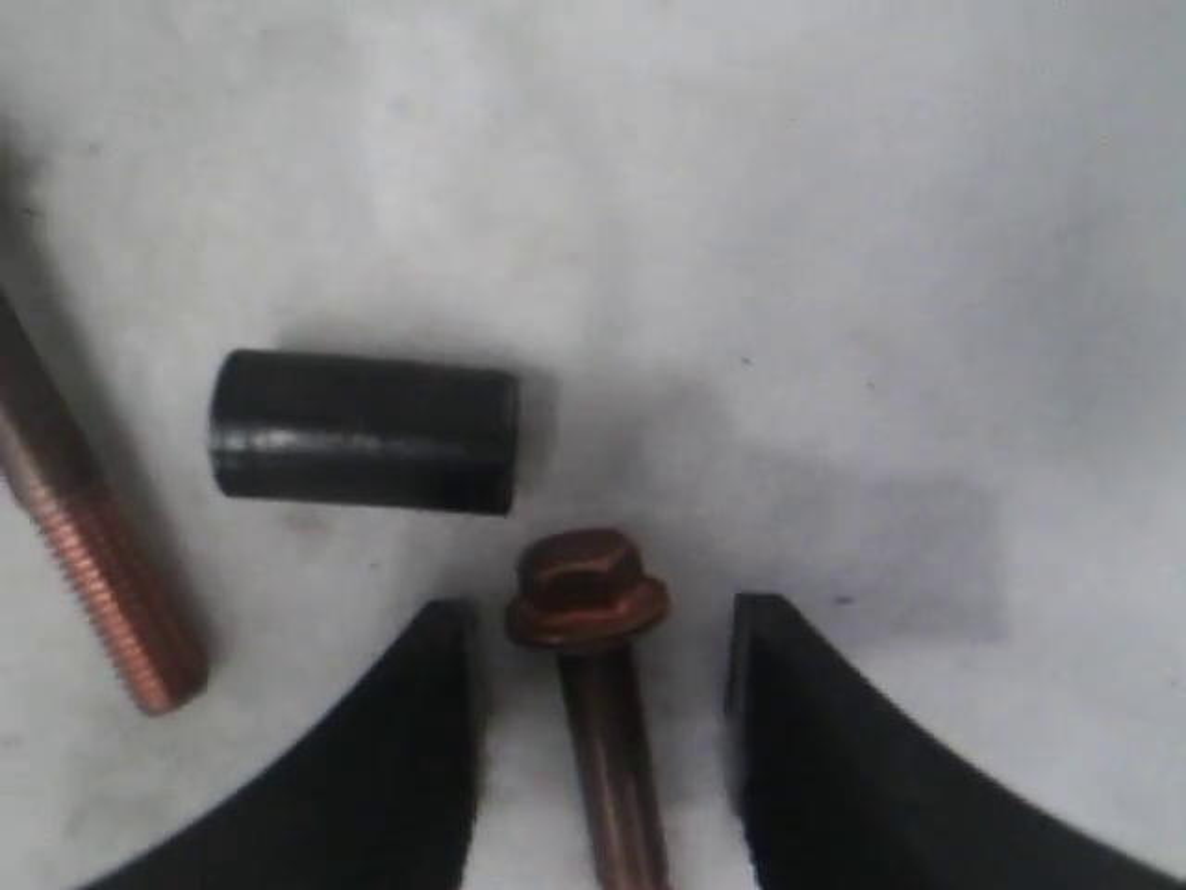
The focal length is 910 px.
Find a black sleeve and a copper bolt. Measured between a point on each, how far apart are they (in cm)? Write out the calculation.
Black sleeve: at (360, 434), depth ≈ 9.9 cm
Copper bolt: at (618, 772), depth ≈ 11.2 cm
Gap in the image plane ≈ 5.0 cm
Depth gap = 11.2 − 9.9 = 1.3 cm
Straight-line distance = √(gap in the image plane² + depth gap²) = √(5.0² + 1.3²) = 5.2 cm
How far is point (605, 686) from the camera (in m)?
0.11
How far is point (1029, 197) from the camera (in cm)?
12.2
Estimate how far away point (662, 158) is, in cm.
11.6
